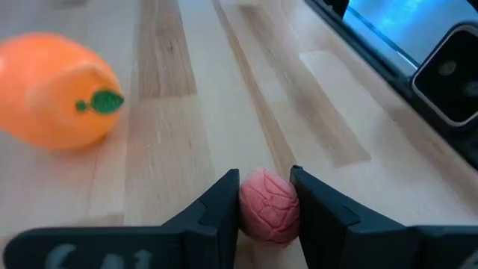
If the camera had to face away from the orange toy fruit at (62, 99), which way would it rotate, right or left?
right
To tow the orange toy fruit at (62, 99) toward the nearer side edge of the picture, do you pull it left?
yes
